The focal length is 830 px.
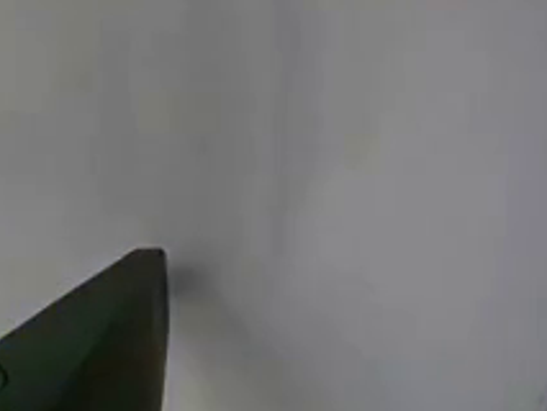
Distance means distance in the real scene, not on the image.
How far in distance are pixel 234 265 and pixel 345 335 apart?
0.017 metres

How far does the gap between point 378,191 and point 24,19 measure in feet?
0.159

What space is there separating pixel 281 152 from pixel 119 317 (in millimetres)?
30

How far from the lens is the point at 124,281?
0.096m

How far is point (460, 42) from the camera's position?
9.0cm

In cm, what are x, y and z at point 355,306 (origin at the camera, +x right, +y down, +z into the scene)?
(1.0, 1.3, 10.5)

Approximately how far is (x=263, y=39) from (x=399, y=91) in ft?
0.056

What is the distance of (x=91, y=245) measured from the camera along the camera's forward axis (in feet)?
0.369

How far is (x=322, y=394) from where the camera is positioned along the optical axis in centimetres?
11.1

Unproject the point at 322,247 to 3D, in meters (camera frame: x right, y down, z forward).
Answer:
(0.006, 0.005, 0.105)

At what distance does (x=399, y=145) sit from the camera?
97 mm

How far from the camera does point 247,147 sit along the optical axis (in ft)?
0.339

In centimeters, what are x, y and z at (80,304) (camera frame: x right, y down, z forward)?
(-2.0, 1.0, 8.9)

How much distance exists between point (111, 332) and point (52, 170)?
3.5 cm

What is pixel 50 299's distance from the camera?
11.7 cm

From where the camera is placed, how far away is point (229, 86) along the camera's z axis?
10.1 cm

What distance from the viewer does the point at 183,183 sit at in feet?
0.350
